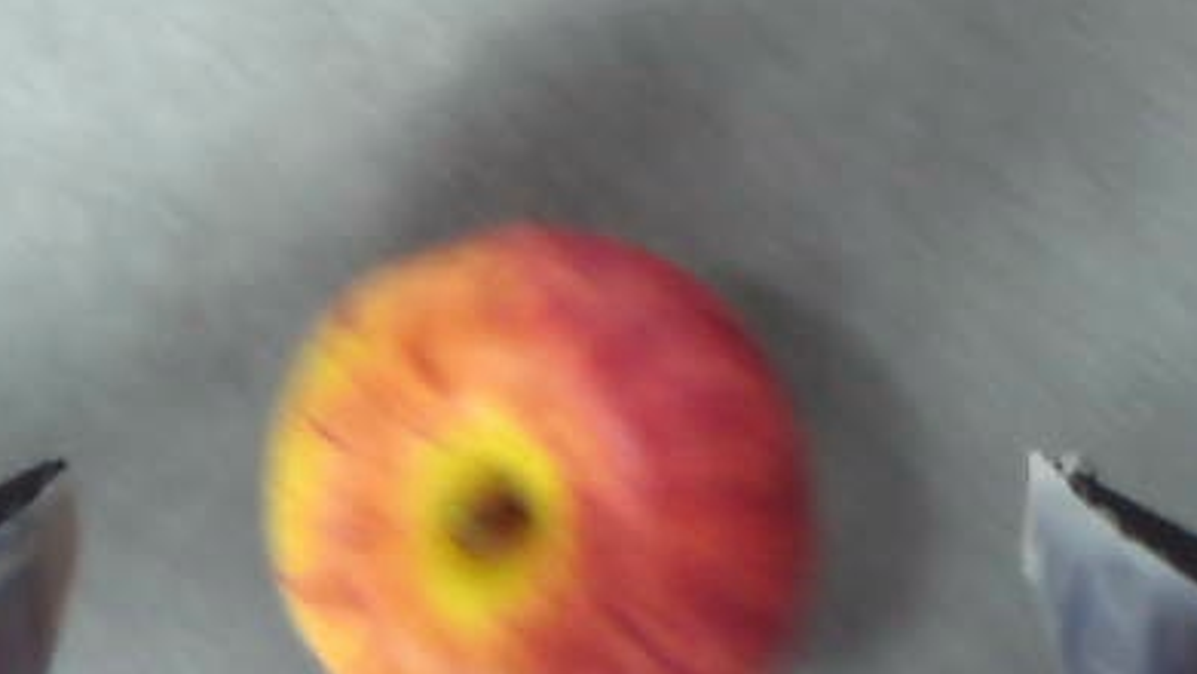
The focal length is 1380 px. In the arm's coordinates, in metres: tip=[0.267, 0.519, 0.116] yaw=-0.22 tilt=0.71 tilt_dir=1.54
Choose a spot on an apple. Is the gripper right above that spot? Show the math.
Apple: pixel (543, 513)
Spot straight below the gripper: (611, 534)
Error right in the picture ~ -0.008 m
Error up in the picture ~ 0.003 m
Picture right, in the arm's axes = (cos(yaw), sin(yaw)) = (cos(-0.22), sin(-0.22)) = (0.976, -0.218)
Picture up, in the arm's axes = (-sin(yaw), cos(yaw)) = (0.218, 0.976)
Move = error right * picture right + error up * picture up = -0.008 * (0.976, -0.218) + 0.003 * (0.218, 0.976) = (-0.007, 0.005) m
New position = tip + move = (0.267, 0.519) + (-0.007, 0.005) = (0.260, 0.524) m
Length of the move = sqrt((-0.007)**2 + 0.005**2) = 0.009 m
Lined up (within 0.02 m)? 0.009 < 0.02, so yes
